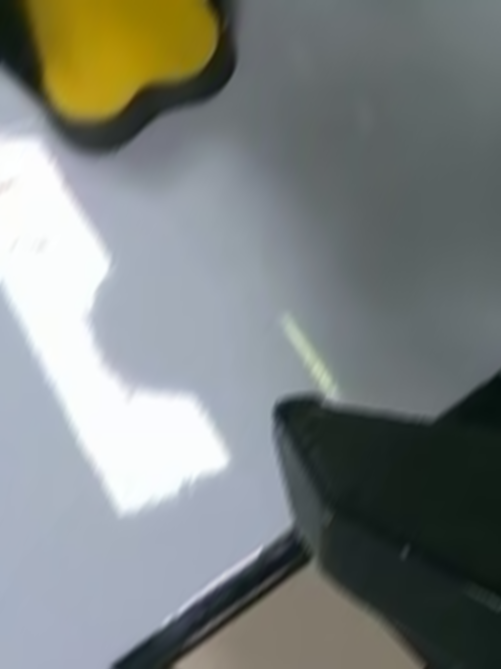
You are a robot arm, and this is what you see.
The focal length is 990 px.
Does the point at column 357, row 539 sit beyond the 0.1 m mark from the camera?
nope
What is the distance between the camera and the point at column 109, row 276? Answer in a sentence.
The distance from the camera to the point at column 109, row 276 is 0.154 m.
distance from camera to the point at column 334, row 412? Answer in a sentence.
Relative to the camera, the point at column 334, row 412 sits at a depth of 0.105 m.
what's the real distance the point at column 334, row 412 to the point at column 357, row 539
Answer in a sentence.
The straight-line distance between the point at column 334, row 412 and the point at column 357, row 539 is 0.029 m.
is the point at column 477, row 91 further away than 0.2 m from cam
nope
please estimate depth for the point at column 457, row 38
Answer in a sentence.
The distance between the lens and the point at column 457, row 38 is 0.153 m.
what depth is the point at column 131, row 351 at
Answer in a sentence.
In camera coordinates, the point at column 131, row 351 has a depth of 0.148 m.
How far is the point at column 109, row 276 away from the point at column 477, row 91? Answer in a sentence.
The distance from the point at column 109, row 276 to the point at column 477, row 91 is 0.064 m.
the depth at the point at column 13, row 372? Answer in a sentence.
From the lens, the point at column 13, row 372 is about 0.151 m away.
